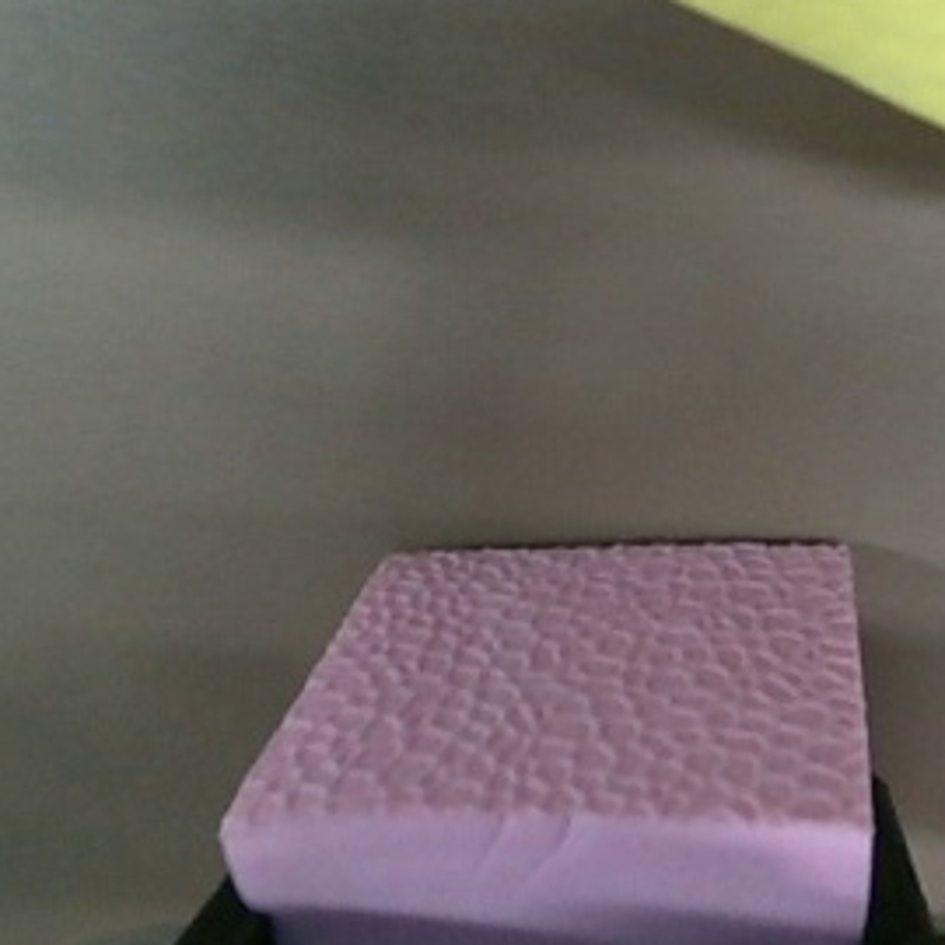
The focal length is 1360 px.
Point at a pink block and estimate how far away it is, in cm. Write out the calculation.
Location: (547, 827)
Endpoints: (229, 866), (869, 858)
Apparent size = √((869 − 229)² + (866 − 858)²) = 640 px
True size ≈ 5.8 cm
Distance = focal length × true size / apparent size = 1360 × 5.8 / 640 = 12.3 cm
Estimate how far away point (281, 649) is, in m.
0.186
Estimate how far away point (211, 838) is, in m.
0.195
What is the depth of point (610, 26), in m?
0.159
